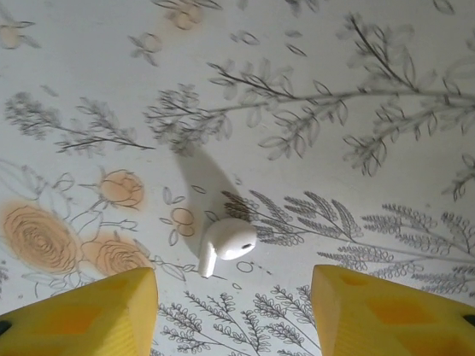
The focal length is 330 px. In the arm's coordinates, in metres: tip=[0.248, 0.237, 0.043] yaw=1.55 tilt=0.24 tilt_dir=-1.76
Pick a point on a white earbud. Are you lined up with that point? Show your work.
White earbud: at (231, 237)
Where the gripper would land: (250, 229)
Offset right in the image ≈ -0.006 m
Offset up in the image ≈ -0.001 m
Image right, in the arm's axes = (cos(yaw), sin(yaw)) = (cos(1.55), sin(1.55)) = (0.021, 1.000)
Image up, in the arm's axes = (-sin(yaw), cos(yaw)) = (-1.000, 0.021)
Move = offset right * image right + offset up * image up = -0.006 * (0.021, 1.000) + (-0.001) * (-1.000, 0.021) = (0.001, -0.006) m
New position = tip + move = (0.248, 0.237) + (0.001, -0.006) = (0.249, 0.231) m
Length of the move = sqrt(0.001^2 + (-0.006)^2) = 0.006 m
Lined up (within 0.02 m)? 0.006 < 0.02, so yes
